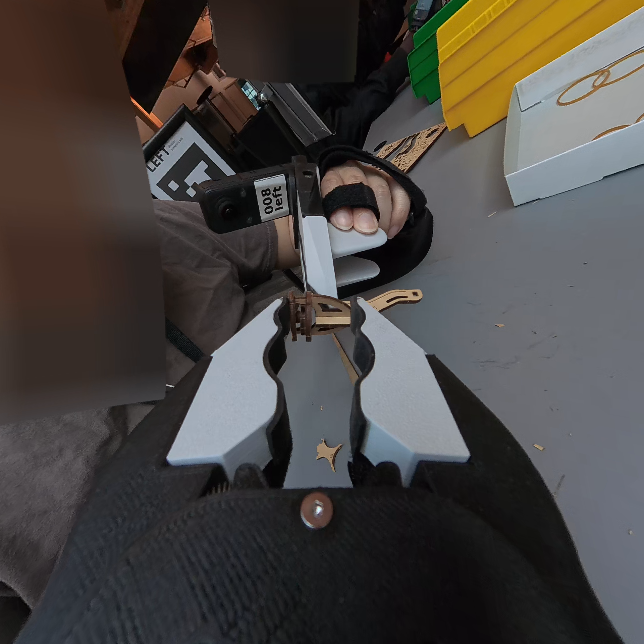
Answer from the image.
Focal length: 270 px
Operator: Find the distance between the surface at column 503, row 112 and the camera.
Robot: Maybe 34.1 centimeters.
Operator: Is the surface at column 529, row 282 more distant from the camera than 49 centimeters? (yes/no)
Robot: no
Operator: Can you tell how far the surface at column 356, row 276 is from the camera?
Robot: I'd say 19.9 centimeters.
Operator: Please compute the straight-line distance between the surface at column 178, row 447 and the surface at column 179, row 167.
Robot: About 83.7 centimeters apart.
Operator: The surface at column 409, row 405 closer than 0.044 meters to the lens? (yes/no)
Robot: no
